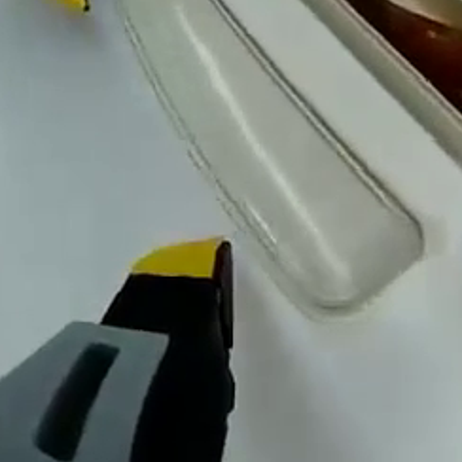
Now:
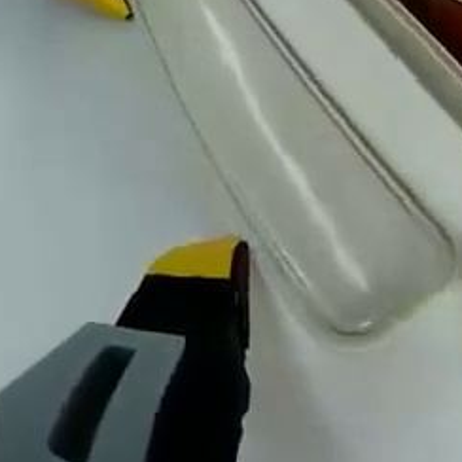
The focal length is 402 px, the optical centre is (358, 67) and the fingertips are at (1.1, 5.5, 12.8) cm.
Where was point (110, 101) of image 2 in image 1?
[106, 111]
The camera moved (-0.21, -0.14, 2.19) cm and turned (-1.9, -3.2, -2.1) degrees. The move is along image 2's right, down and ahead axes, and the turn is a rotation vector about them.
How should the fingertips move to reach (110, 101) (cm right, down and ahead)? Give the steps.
Match in image 1: (106, 111)
Lens distortion: too large to triangulate
Estimated depth: about 15.6 cm
Right of the camera: about -11.2 cm
Down from the camera: about 1.5 cm
From the fingertips = (right, down, depth) - fingertips = (-11.2, 1.5, 15.6) - (1.1, 5.5, 12.8) = (-12.3, -4.0, 2.8) cm
Between the fingers? no
